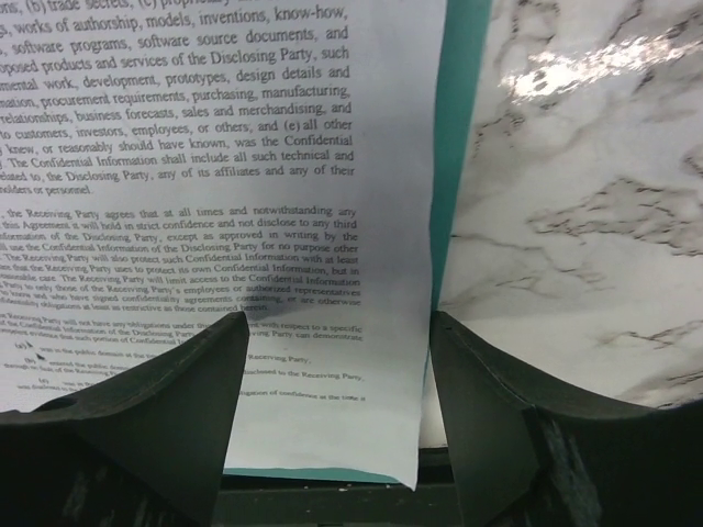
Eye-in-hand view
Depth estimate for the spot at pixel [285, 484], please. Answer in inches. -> roughly 9.3 inches
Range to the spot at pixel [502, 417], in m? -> roughly 0.077 meters
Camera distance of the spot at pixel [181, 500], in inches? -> roughly 3.7 inches
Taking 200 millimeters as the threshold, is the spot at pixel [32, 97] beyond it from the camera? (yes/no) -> no
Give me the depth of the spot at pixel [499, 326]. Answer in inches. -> roughly 6.0 inches
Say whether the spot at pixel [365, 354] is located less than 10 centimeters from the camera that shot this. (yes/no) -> no
